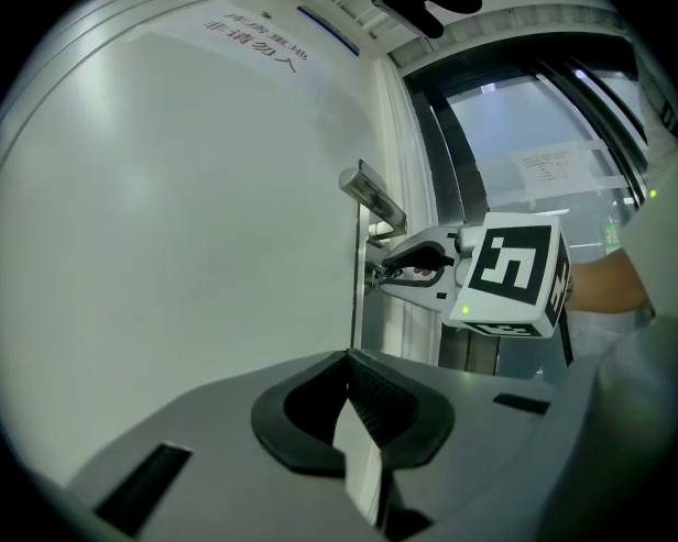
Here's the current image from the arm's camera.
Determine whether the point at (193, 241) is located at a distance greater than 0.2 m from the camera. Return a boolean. false
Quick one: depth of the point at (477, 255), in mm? ~103 mm
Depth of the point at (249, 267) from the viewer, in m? ~0.132 m
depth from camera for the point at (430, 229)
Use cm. ~18.1 cm
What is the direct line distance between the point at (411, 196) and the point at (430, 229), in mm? ~172 mm
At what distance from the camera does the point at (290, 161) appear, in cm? ~16.3 cm
